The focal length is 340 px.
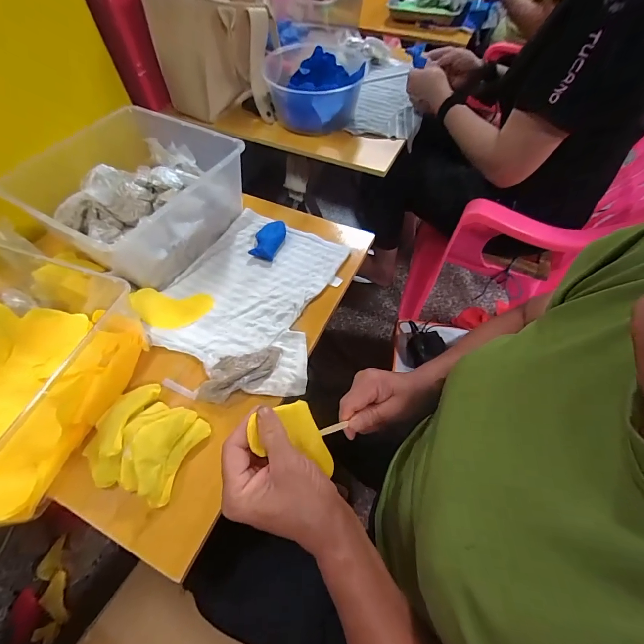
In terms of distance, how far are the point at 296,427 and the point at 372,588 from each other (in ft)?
0.43

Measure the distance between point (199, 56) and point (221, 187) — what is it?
0.38m

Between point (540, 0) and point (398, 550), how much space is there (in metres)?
1.57

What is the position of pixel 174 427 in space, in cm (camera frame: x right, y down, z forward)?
(-18.9, 13.5, 43.8)

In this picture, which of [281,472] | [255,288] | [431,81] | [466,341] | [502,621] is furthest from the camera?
[431,81]

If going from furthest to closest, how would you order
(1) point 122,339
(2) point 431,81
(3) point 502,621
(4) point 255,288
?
(2) point 431,81
(4) point 255,288
(1) point 122,339
(3) point 502,621

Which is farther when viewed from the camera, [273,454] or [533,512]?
[273,454]

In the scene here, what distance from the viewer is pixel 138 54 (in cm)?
75.7

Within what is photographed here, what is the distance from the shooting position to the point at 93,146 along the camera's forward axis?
667mm

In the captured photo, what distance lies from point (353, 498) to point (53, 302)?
2.507 feet

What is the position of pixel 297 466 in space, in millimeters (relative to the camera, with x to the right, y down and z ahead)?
(-19, 108, 256)

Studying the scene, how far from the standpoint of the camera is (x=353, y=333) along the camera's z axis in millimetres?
1127

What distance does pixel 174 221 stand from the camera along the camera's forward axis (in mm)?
539

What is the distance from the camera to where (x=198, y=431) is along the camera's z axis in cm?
45.0

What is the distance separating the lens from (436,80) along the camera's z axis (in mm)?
717

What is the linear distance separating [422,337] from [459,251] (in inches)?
9.79

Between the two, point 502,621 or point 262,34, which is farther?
point 262,34

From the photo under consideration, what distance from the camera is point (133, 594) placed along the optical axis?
2.058 ft

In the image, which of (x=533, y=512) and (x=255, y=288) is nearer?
(x=533, y=512)

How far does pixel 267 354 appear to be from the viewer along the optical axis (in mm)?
508

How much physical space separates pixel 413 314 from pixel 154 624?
0.86 metres

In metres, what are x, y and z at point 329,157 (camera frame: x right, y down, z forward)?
(0.015, -0.353, 0.730)

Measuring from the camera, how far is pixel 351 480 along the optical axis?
2.874ft
